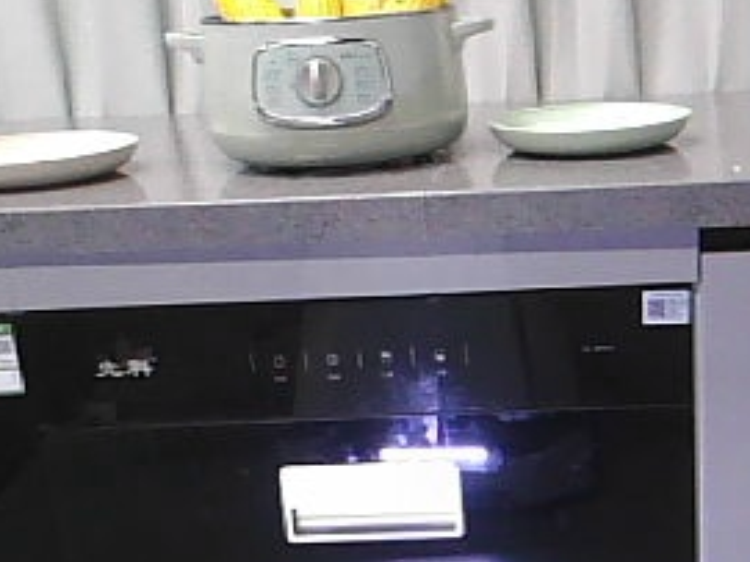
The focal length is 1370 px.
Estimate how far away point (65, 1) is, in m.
1.74
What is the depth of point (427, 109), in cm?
124.5
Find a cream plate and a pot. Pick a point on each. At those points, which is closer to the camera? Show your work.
Cream plate: at (26, 153), depth ≈ 134.0 cm
Pot: at (303, 92), depth ≈ 119.1 cm
Compare the depths: 119.1 < 134.0
Answer: pot
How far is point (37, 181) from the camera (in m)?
1.23
